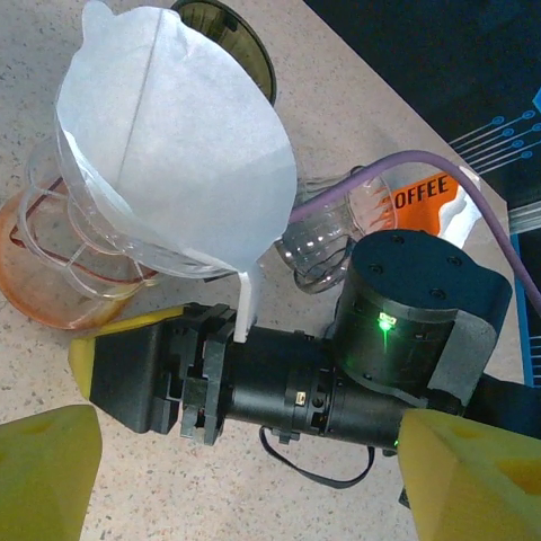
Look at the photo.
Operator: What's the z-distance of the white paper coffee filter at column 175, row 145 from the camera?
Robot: around 17.9 cm
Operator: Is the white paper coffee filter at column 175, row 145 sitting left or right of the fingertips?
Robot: left
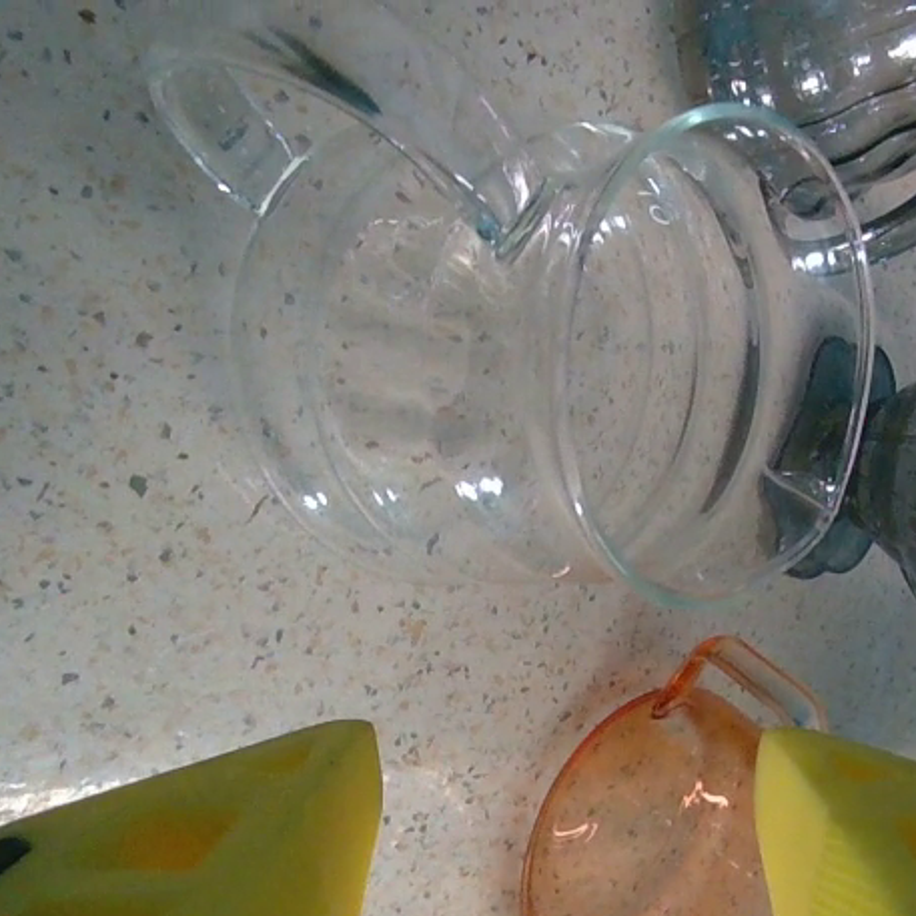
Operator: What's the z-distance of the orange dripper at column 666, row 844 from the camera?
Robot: around 28.5 cm
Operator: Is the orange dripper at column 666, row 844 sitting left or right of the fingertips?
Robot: right
